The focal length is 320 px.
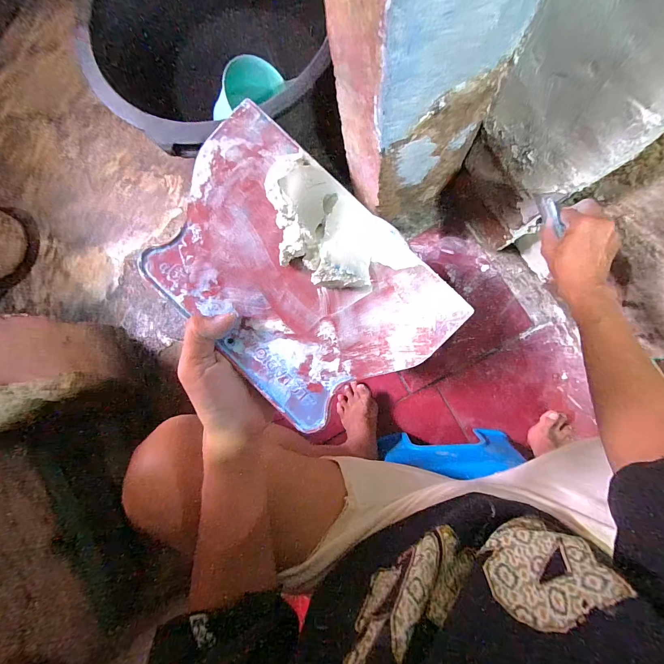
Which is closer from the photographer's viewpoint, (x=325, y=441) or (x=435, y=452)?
(x=435, y=452)

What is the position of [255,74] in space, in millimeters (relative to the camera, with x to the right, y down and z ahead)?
(-152, -513, 639)

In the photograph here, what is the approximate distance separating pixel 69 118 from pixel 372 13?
1001 mm

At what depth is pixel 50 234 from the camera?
851 mm

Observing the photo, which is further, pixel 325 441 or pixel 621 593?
pixel 325 441

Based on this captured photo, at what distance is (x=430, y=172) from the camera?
22.45 inches

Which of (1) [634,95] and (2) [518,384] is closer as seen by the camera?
(1) [634,95]

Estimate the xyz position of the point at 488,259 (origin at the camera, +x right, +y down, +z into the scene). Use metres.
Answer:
(0.338, -0.156, 0.692)

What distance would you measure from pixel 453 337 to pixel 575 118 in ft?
1.365

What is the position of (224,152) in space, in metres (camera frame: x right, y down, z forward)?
(-0.075, -0.125, 0.224)

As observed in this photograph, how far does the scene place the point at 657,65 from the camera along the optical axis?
266mm

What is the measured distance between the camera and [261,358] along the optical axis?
0.228 metres

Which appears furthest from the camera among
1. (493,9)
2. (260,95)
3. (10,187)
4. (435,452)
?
(10,187)

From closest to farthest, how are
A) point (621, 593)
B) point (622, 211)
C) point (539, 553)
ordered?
point (621, 593) → point (539, 553) → point (622, 211)

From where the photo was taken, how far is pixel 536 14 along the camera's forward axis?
0.329 meters

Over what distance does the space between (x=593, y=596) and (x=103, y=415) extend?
0.855 meters

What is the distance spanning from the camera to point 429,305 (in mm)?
217

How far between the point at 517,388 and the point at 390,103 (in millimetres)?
590

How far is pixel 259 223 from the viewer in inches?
8.79

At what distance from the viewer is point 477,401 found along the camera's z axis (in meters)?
0.687

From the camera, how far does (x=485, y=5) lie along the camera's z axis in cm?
27.8

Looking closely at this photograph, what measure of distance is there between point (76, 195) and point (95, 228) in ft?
0.350

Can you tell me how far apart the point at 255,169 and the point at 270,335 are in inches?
4.54
